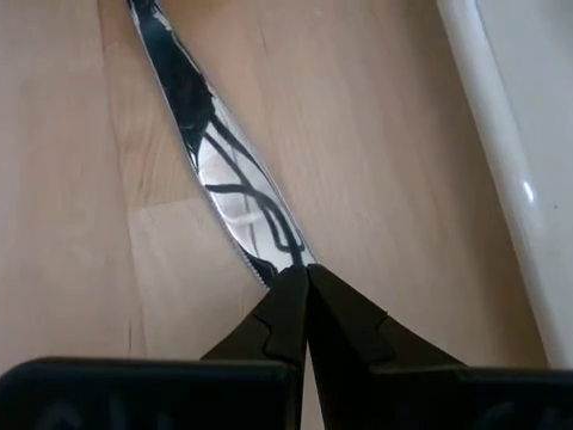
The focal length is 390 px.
pixel [555, 67] rearward offset from pixel [220, 231] (centimeters) ... 2.1
pixel [343, 277] distance from lens (centimeters) ... 9.2
camera-to-pixel [4, 246] distance (centimeters) ... 8.2
straight-line distance pixel [4, 246] to pixel [441, 223] (centimeters) ... 10.3
pixel [74, 116] depth from viewpoint (centimeters) ... 8.9
direct distance pixel [398, 37]–pixel [220, 231] (centimeters) ... 7.1
pixel [441, 223] camera range (centimeters) ... 9.9
est. distance pixel [74, 116] to pixel [555, 67] (centimeters) ... 12.6
